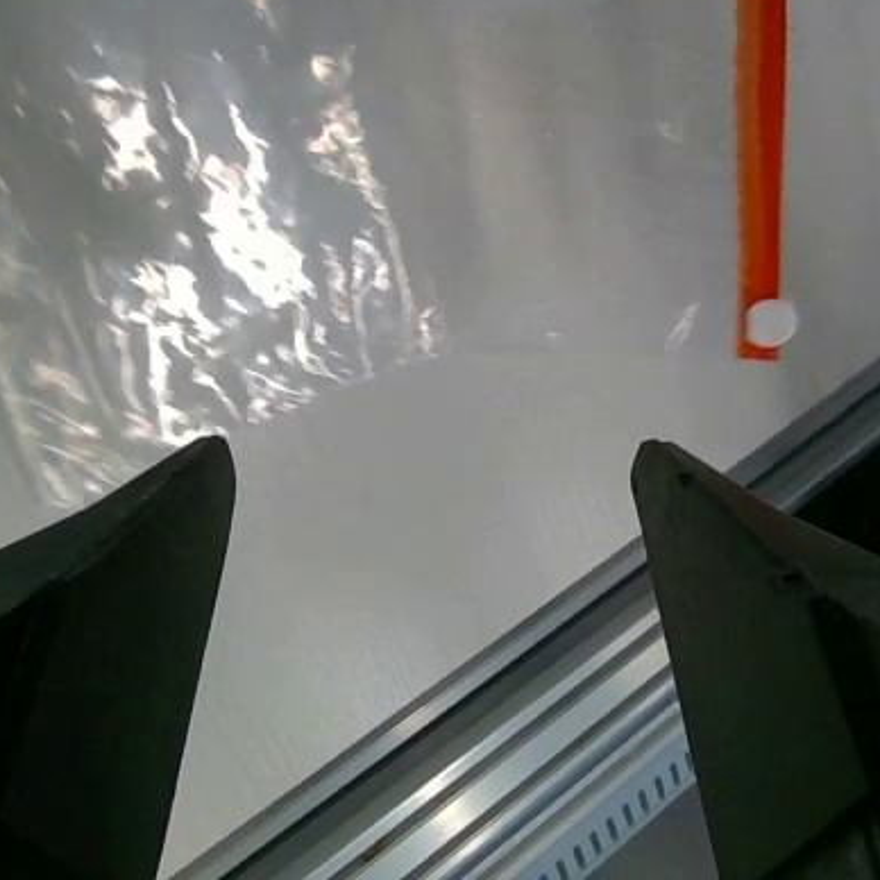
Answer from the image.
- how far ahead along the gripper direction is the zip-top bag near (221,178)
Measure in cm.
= 13.2
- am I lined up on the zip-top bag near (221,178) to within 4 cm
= No
